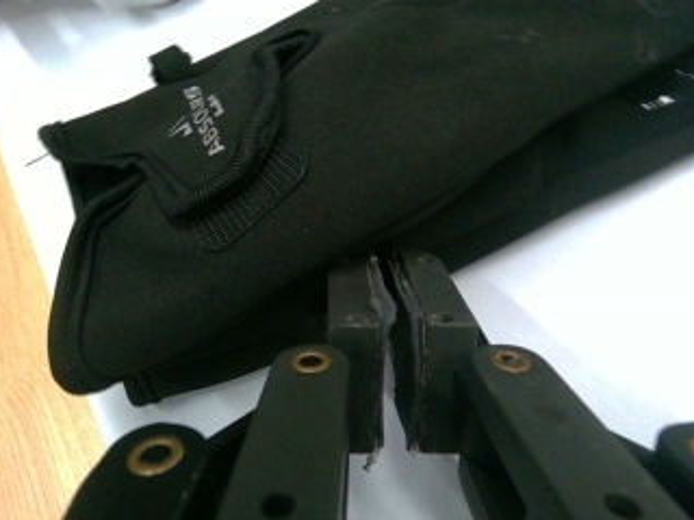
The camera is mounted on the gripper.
[request] State how much farther from the camera pixel (22, 27) is than pixel (350, 215). Tell me briefly.
[reply] I'd say 126 mm.
[request] Does pixel (55, 449) sit beyond the 100 mm mark from the camera? True or false?
[reply] true
[request] Which of pixel (29, 50) and pixel (285, 245) is the camera farther from? Tell me briefly.
[reply] I'd go with pixel (29, 50).
[request] what's the real distance pixel (74, 432) to pixel (29, 50)
Tell me briefly.
[reply] The distance is about 170 mm.
[request] Checking: how far is pixel (48, 395) from my camera right now? Tell me briefly.
[reply] Around 146 mm.
[request] Say how far pixel (350, 215) is from pixel (22, 27). Tell me briefly.
[reply] It's about 221 mm.
